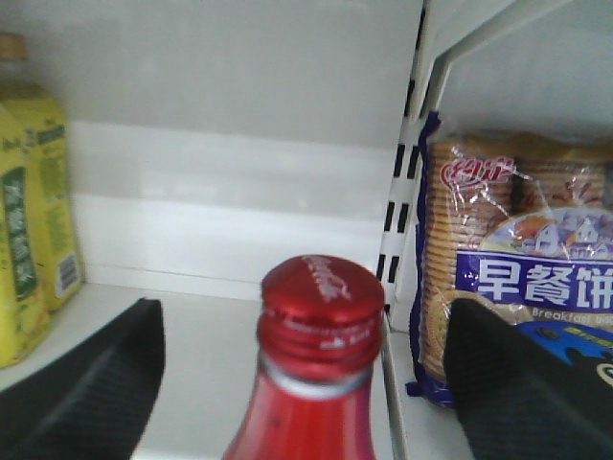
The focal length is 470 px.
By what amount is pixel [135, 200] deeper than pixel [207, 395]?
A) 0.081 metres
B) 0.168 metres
A
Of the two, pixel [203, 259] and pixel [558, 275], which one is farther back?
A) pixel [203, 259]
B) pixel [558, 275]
A
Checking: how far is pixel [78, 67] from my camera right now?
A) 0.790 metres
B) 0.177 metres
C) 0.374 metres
C
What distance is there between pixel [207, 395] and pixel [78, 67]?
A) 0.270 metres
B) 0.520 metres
A
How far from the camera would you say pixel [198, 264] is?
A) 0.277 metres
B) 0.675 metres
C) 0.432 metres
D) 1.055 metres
C
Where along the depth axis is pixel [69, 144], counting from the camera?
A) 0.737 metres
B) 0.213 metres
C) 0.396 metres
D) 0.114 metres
C
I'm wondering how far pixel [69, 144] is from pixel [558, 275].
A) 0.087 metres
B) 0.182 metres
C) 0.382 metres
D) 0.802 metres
C
